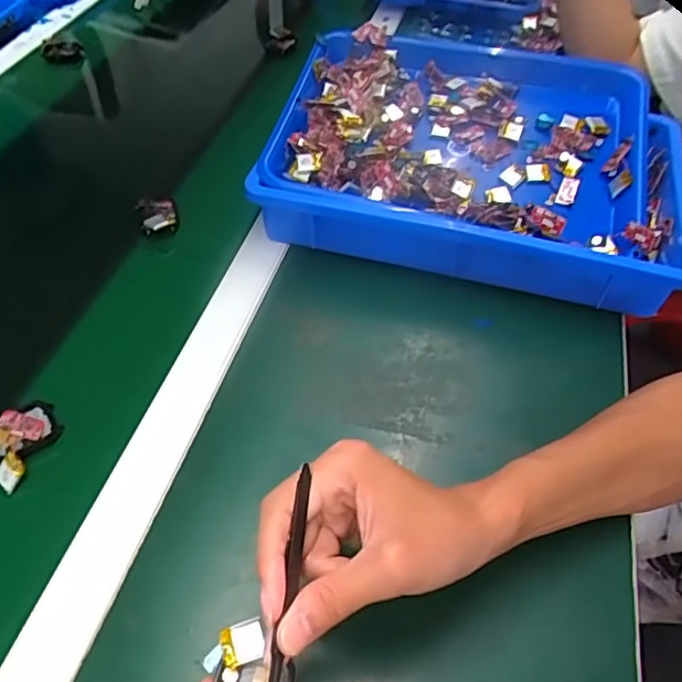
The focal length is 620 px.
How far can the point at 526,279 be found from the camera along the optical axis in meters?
0.53

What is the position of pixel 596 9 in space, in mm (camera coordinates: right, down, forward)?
(295, -383, 719)

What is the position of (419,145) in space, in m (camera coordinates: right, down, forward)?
(0.075, -0.186, 0.594)

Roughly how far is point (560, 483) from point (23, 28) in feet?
3.01

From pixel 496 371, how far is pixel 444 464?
0.10 metres

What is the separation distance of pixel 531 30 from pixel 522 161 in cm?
35.2

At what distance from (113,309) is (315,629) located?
35.1 centimetres

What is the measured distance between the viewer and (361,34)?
0.64 metres

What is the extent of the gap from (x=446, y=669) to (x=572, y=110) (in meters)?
0.52

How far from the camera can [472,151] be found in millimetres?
594

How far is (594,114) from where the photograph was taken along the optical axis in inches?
24.22

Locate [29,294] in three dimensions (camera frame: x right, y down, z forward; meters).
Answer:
(-0.851, -0.128, 1.714)

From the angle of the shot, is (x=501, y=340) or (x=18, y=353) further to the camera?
(x=18, y=353)

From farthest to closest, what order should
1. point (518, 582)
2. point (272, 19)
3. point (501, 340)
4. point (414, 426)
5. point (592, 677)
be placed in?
point (272, 19), point (501, 340), point (414, 426), point (518, 582), point (592, 677)

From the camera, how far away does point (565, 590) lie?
371mm

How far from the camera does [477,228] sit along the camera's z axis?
49.2 cm

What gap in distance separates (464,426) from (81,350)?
31.4 centimetres

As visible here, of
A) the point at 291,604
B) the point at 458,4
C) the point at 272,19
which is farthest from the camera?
the point at 272,19

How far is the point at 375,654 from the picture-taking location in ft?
1.15

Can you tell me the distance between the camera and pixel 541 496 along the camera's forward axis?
342mm

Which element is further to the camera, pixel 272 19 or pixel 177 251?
pixel 272 19

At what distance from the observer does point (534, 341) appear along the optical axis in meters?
0.52

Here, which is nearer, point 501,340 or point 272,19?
point 501,340
